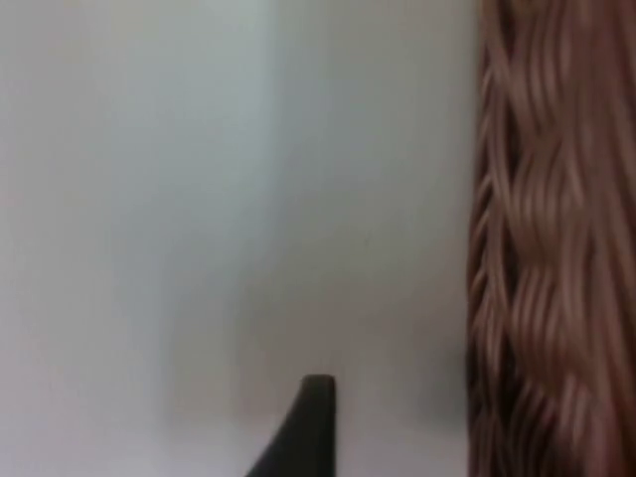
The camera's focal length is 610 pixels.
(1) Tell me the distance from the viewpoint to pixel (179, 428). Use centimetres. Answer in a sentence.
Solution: The z-distance from the camera to pixel (179, 428) is 12.5 centimetres.
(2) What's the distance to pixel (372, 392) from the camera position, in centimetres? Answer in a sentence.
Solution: The distance from the camera to pixel (372, 392) is 14.0 centimetres.
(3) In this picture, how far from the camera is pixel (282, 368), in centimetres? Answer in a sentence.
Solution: Pixel (282, 368) lies at roughly 13.1 centimetres from the camera.
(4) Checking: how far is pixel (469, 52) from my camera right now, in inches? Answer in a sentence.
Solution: The z-distance from the camera to pixel (469, 52) is 5.6 inches.
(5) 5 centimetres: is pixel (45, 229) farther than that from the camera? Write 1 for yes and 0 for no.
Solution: 1
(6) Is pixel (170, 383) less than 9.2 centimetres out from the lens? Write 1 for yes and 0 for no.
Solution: 0
